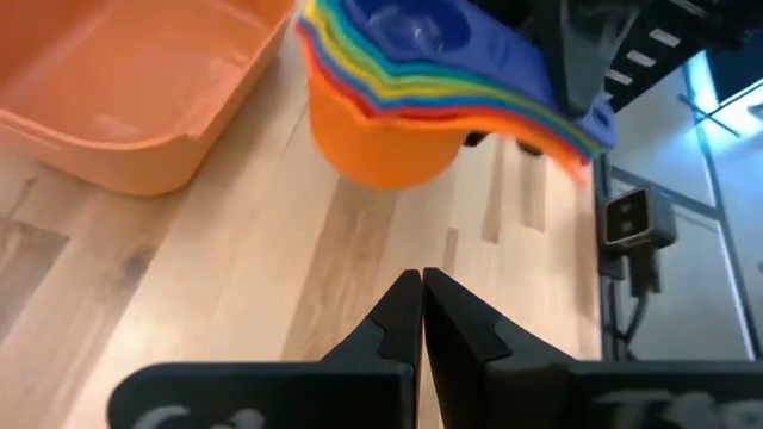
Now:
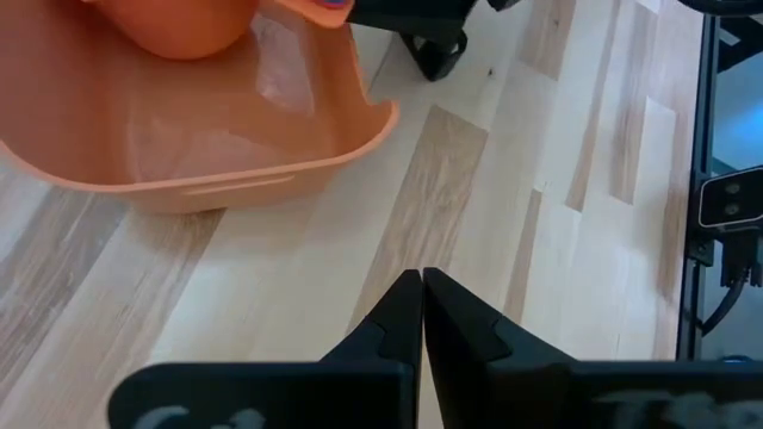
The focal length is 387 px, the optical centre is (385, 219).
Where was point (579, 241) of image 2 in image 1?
[498, 271]
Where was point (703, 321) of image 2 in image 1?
[624, 332]
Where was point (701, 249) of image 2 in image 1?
[612, 265]
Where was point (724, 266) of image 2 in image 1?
[632, 278]
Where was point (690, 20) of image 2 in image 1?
hidden
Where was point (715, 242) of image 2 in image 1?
[622, 257]
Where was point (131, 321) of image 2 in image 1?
[35, 406]
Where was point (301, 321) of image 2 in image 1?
hidden
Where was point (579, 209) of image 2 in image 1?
[495, 240]
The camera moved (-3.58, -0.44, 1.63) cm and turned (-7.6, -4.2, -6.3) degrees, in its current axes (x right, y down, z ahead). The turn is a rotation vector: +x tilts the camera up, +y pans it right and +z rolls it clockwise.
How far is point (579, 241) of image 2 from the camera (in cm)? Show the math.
In image 1: (498, 271)
Lens distortion: small
With the camera's turn undone = (498, 271) rotated by (7.6, 4.2, 6.3) degrees = (524, 234)
Shift in x = 524 - 579 = -55 px
Pixels from centre = 524 - 385 = 139 px
Depth = (focal length * move right - pixels from centre * move ahead) / shift = (387 * (-3.58) - 139 * 1.63) / (-55) = (-1385.46 - 226.57) / (-55) = -1612.03 / (-55) = 29.3 cm
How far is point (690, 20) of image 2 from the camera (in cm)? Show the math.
In image 1: hidden, so can't triangulate
Depth by eye: about 40.1 cm
